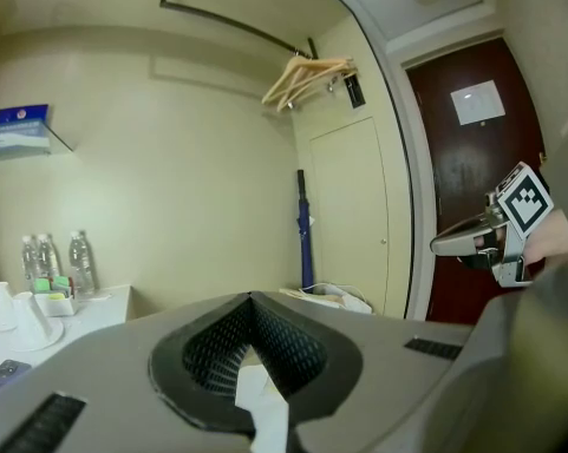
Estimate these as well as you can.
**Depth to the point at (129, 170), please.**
Approx. 45.1 cm

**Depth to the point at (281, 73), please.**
Approx. 92.5 cm

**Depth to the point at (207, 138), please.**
Approx. 64.0 cm

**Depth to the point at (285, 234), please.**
Approx. 96.1 cm

